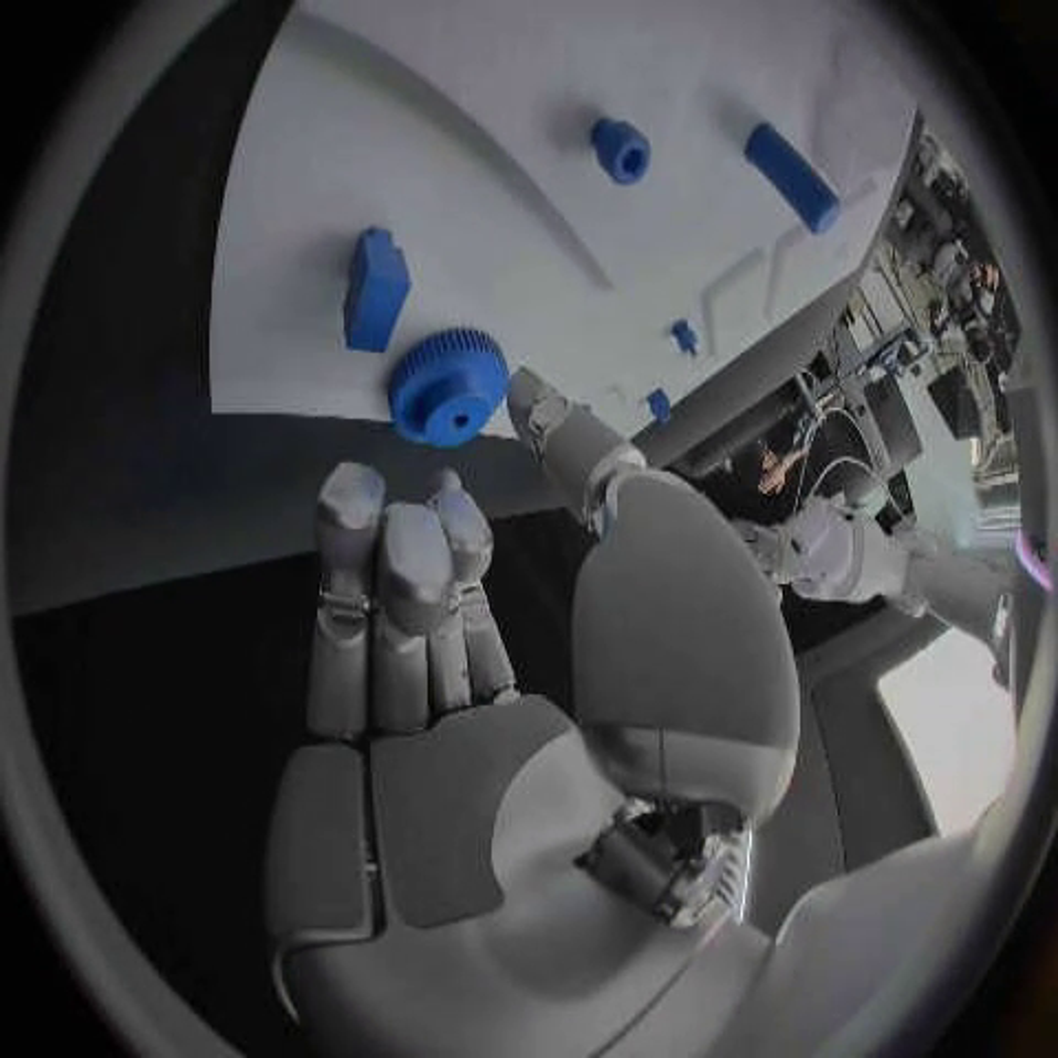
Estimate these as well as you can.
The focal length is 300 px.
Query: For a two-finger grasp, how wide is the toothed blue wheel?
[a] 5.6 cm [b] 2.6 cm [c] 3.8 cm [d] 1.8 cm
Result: [a]
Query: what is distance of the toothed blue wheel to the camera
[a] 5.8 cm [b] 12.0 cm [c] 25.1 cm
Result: [b]
